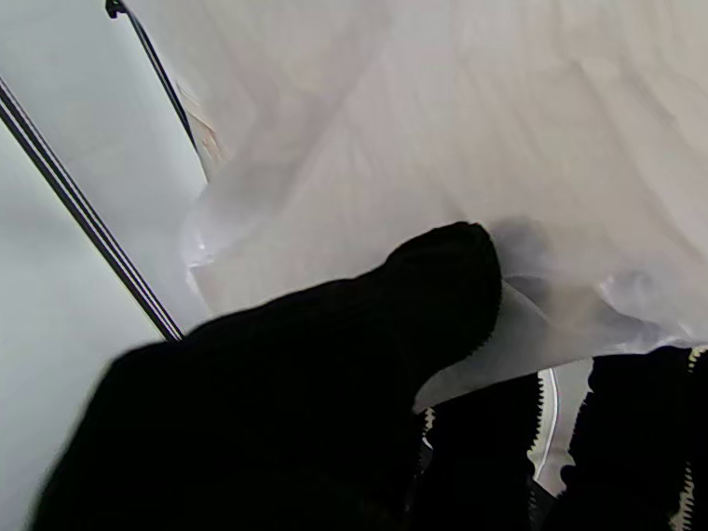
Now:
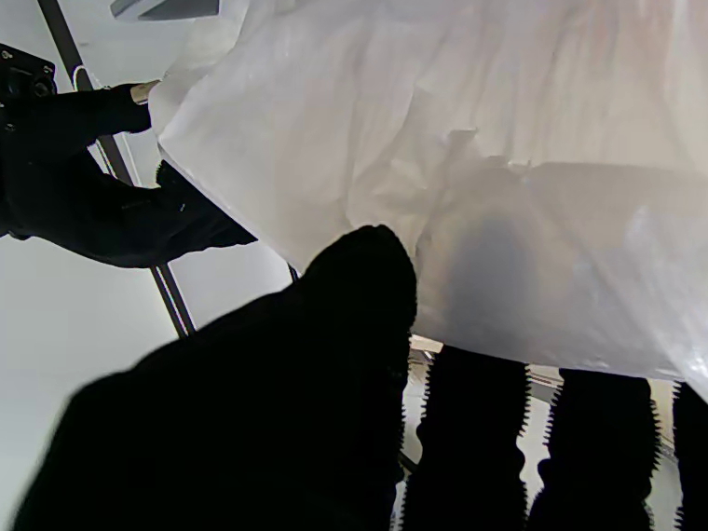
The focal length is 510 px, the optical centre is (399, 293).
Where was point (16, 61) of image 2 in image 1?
out of view
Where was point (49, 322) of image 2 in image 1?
out of view
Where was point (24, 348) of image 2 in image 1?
out of view
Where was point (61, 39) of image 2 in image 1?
out of view
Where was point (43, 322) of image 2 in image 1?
out of view
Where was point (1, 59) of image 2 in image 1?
out of view
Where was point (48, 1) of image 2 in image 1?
out of view
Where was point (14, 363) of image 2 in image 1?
out of view
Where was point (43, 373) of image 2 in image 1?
out of view
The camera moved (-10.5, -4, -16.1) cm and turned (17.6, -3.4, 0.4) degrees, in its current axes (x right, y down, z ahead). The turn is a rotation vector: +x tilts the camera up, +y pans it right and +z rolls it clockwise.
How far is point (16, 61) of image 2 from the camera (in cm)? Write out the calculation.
Same point in image 1: out of view, so can't triangulate
Depth by eye ≈ 26.9 cm
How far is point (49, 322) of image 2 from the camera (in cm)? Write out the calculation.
Same point in image 1: out of view, so can't triangulate
Depth by eye ≈ 104.7 cm
